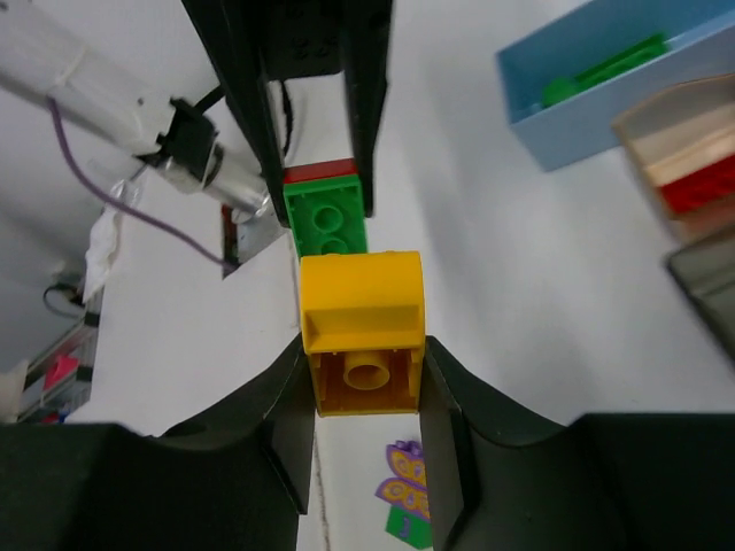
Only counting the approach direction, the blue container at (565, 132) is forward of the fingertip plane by 0.203 m.
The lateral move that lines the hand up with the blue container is 0.138 m right.
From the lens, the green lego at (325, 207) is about 0.181 m away.
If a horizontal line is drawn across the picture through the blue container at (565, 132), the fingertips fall below it.
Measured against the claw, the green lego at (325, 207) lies left.
